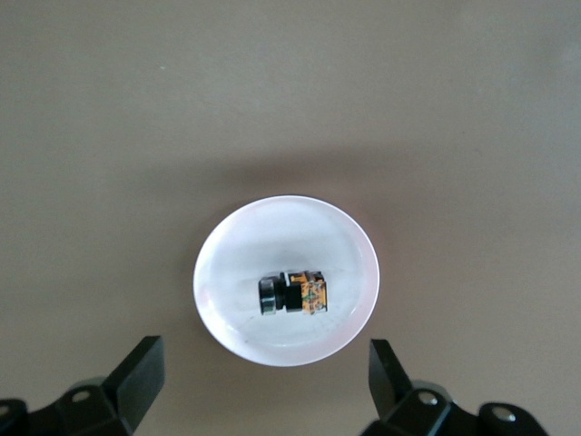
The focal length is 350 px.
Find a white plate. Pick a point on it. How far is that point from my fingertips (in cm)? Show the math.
Where the fingertips would meet: at (269, 347), depth ≈ 16.4 cm
White plate: at (285, 233), depth ≈ 35.1 cm
Forward = object depth - fingertip depth = 35.1 - 16.4 = 18.7 cm
Right of the fingertips ≈ 0.4 cm
Down from the fingertips ≈ -4.6 cm
Distance = √(forward² + right² + down²) = √(18.7² + 0.4² + (-4.6)²) = 19.3 cm
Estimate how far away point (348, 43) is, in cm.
31.6
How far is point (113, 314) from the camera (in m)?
0.363
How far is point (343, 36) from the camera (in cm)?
31.4
